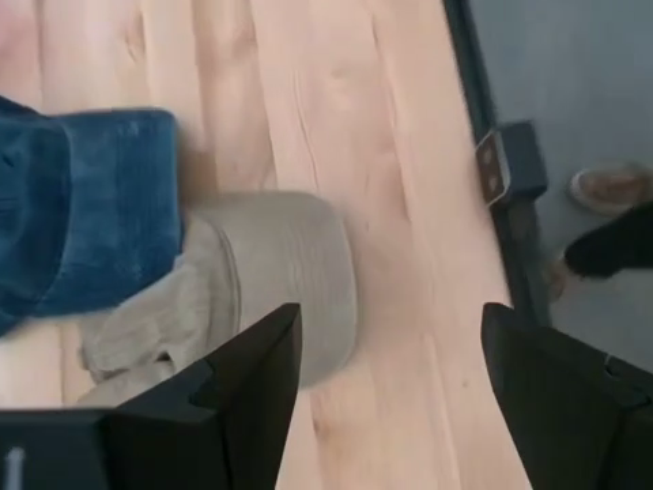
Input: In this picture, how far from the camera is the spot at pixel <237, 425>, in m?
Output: Its depth is about 0.065 m.
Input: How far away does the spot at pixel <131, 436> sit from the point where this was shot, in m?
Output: It's about 0.040 m away.
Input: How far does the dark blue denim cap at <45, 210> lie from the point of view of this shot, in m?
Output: 0.316 m or so.
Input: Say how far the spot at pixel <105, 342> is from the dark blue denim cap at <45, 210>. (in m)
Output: Roughly 0.102 m in a straight line.
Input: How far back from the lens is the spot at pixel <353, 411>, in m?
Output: Depth: 0.310 m.
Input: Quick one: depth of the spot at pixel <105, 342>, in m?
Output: It's roughly 0.334 m from the lens.
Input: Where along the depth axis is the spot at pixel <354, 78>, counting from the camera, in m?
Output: Close to 0.345 m.
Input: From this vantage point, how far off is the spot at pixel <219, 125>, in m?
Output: I'd estimate 0.355 m.
